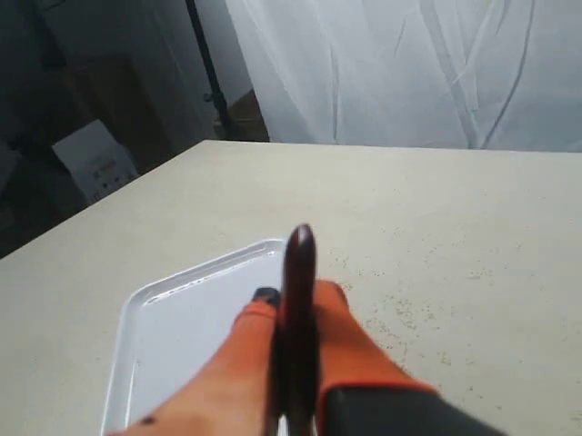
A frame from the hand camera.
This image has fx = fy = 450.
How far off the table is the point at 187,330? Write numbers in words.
Zero millimetres.

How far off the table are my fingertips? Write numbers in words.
One hundred ninety millimetres.

